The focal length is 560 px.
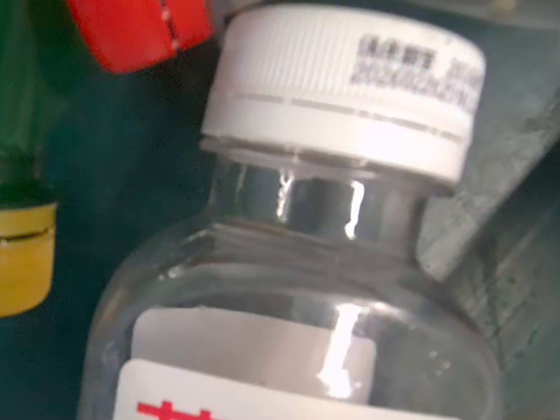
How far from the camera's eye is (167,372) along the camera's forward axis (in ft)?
0.25

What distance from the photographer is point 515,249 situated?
12.6 centimetres

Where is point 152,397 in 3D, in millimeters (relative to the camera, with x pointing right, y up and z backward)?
(-18, -25, -75)

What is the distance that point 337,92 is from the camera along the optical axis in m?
0.08

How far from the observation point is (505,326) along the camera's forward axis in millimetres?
129

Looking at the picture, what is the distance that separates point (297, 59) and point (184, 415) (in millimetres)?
48

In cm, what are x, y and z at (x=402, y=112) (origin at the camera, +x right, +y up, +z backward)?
(1.5, 1.1, -8.4)

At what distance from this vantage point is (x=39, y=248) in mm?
84

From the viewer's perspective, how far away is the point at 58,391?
0.12 meters

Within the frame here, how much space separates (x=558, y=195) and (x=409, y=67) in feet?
0.19

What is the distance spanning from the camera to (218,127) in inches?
3.40

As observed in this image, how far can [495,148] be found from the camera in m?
0.12

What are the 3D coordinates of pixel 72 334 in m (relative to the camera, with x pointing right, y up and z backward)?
(-0.046, -0.026, -0.116)

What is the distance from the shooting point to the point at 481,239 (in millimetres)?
125

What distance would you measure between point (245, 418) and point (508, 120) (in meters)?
0.08
